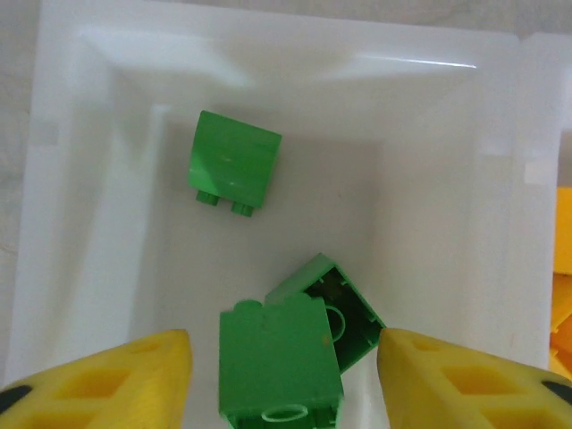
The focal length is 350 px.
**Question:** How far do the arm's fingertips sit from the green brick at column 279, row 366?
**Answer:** 1.6 cm

